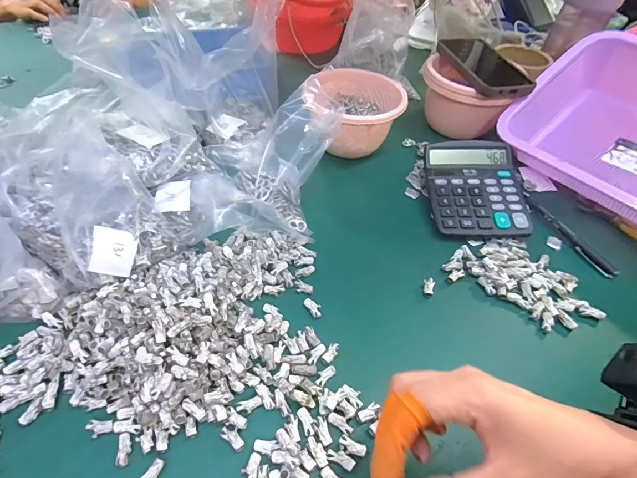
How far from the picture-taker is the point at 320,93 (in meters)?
0.470

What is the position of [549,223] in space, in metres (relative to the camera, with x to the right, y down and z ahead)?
(0.300, -0.021, 0.507)

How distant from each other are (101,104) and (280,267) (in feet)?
0.954

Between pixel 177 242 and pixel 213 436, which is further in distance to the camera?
pixel 177 242

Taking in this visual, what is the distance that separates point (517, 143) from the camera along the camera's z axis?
1.758 ft

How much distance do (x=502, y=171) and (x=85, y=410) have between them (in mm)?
553

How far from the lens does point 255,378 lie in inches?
12.97

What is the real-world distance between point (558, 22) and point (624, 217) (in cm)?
39.4

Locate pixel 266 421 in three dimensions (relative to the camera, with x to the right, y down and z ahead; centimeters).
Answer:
(-4.4, 15.4, 30.7)

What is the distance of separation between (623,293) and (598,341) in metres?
0.084

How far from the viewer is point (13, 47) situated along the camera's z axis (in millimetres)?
726

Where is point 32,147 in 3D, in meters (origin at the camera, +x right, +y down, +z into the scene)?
(-0.319, -0.102, 0.388)

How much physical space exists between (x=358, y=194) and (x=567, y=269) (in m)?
0.268

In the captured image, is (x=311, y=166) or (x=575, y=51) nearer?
(x=311, y=166)

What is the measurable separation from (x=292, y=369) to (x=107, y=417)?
15.9 centimetres

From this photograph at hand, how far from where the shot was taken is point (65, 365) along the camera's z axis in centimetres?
31.5

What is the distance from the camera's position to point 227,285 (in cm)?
36.9

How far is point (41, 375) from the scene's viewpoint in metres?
0.308

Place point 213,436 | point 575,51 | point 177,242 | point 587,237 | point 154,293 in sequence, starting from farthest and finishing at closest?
1. point 575,51
2. point 587,237
3. point 177,242
4. point 154,293
5. point 213,436

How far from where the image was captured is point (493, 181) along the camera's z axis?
516 millimetres

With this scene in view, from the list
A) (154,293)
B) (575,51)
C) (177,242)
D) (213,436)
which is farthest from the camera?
(575,51)

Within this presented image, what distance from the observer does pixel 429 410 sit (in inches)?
8.14

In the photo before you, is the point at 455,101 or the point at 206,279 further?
the point at 455,101
